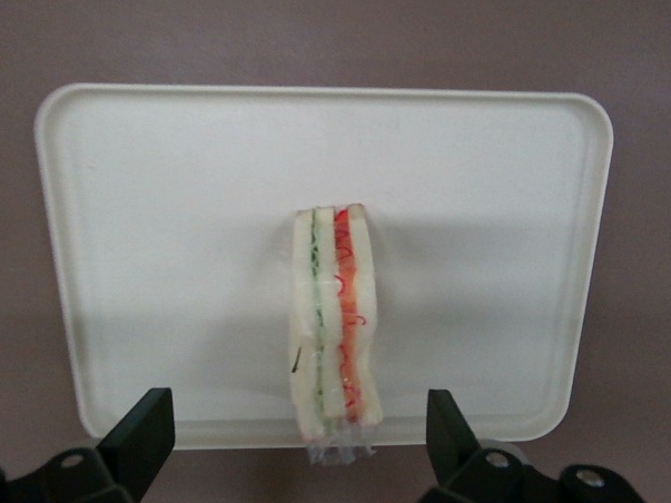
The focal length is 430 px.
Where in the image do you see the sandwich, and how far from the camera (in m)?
(333, 328), 0.247 m

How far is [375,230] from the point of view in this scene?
30.8 cm

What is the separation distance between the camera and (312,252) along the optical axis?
10.73 inches

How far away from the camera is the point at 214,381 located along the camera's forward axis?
0.330 m

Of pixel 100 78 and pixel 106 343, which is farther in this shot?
pixel 106 343

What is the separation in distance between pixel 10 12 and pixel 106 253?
156 millimetres

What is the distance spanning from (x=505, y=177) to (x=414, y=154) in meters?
0.068

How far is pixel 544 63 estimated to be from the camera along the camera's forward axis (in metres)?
0.287

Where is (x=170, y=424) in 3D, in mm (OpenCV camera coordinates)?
(-57, 60, 148)

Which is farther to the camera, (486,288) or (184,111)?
(486,288)

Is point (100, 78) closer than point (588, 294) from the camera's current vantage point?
Yes

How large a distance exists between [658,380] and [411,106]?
301 millimetres

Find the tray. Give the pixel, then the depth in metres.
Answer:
(144, 207), 0.296 metres

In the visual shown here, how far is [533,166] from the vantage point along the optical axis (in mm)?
303

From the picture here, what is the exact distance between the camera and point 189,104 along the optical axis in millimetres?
282

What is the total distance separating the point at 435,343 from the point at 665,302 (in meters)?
0.183

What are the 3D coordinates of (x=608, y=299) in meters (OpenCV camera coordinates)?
(0.211, 0.037, 0.331)

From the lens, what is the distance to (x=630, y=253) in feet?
1.060

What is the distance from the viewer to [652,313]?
1.102ft
